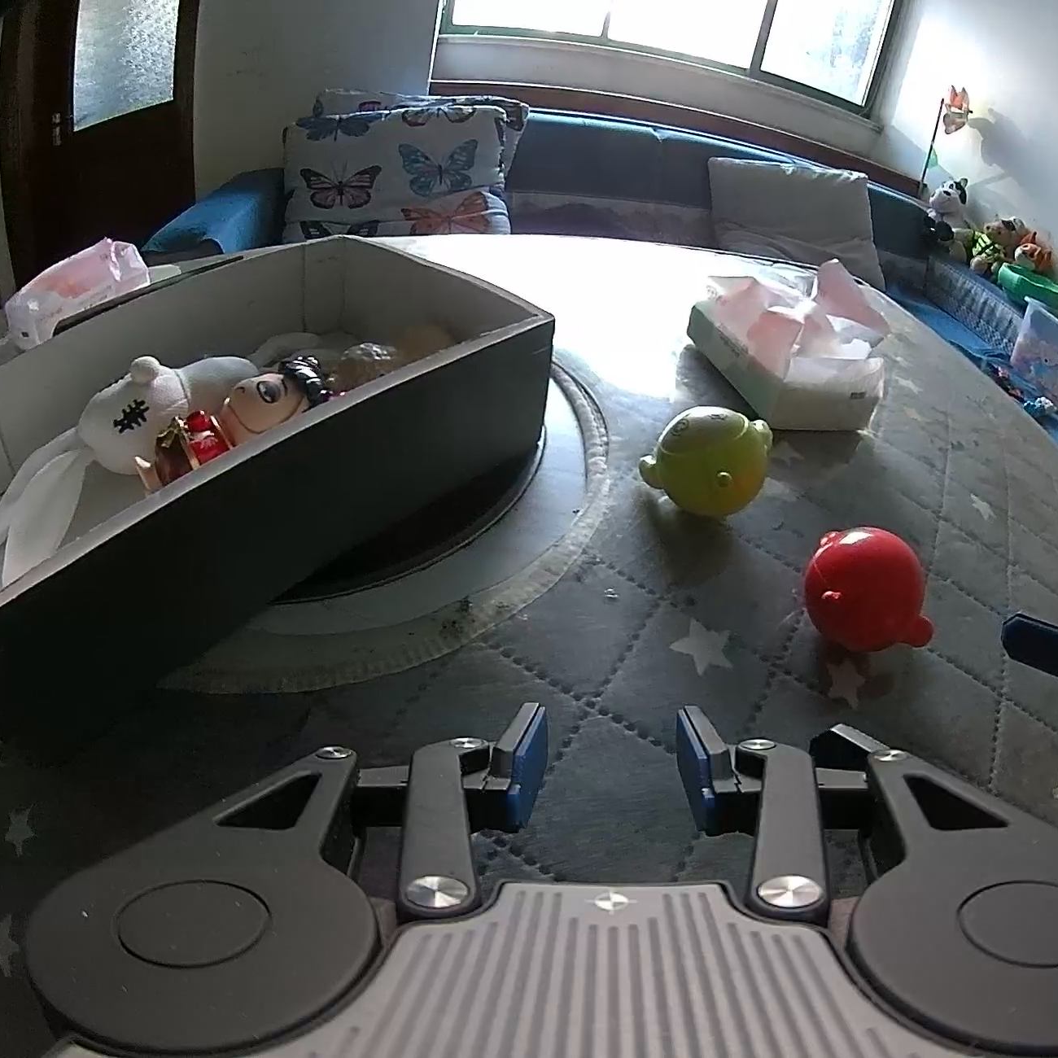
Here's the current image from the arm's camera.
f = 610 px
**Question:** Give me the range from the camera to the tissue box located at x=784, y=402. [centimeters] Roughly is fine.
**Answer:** 33 cm

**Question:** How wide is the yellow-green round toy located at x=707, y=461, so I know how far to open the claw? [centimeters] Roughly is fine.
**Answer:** 5 cm

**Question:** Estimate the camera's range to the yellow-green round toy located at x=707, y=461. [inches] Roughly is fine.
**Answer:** 10 in

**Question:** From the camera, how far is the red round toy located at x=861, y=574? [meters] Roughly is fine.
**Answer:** 0.21 m

